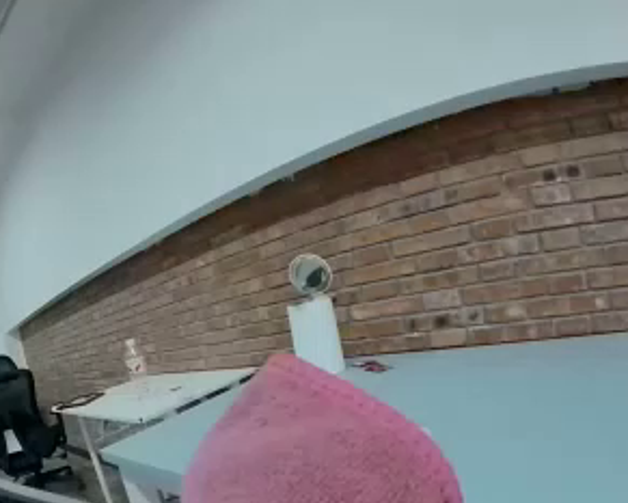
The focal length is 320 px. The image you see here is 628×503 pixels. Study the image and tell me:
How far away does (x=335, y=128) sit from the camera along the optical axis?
40.74 inches

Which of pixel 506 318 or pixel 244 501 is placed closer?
pixel 244 501

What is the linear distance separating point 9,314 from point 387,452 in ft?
12.933

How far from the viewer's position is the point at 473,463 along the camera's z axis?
0.324 metres

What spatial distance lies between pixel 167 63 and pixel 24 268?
2171 millimetres

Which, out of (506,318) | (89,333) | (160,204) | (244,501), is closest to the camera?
(244,501)

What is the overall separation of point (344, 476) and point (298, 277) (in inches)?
38.71

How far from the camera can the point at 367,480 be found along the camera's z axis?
0.222 ft

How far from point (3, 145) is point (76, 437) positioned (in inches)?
118.09

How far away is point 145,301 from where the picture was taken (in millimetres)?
1593

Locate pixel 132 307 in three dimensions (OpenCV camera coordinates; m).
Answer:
(-1.016, 0.274, 1.650)

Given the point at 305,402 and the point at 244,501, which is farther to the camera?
the point at 305,402

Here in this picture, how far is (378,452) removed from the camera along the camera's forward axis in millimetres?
75

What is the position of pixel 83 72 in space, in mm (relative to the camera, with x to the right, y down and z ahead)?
(-1302, -1225, 1720)

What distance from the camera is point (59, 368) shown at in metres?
2.179

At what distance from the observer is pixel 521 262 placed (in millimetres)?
921

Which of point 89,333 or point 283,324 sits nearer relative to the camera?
point 283,324

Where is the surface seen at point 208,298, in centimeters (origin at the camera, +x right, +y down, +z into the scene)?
(-46.3, 19.7, 139.6)

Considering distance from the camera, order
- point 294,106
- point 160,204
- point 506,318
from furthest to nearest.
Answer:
point 160,204
point 294,106
point 506,318

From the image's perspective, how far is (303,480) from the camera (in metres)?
0.065

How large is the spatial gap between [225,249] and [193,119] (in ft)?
1.770

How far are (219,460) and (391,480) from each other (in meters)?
0.049

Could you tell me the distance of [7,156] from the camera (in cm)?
241.1
